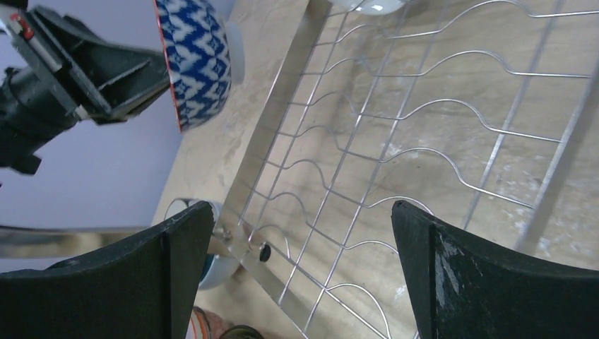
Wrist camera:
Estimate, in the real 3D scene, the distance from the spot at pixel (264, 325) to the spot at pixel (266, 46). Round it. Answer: The spot at pixel (264, 325) and the spot at pixel (266, 46) are 47 cm apart.
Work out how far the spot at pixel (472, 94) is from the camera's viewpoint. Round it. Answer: The spot at pixel (472, 94) sits 26 cm from the camera.
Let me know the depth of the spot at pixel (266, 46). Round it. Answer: The camera is separated from the spot at pixel (266, 46) by 58 cm.
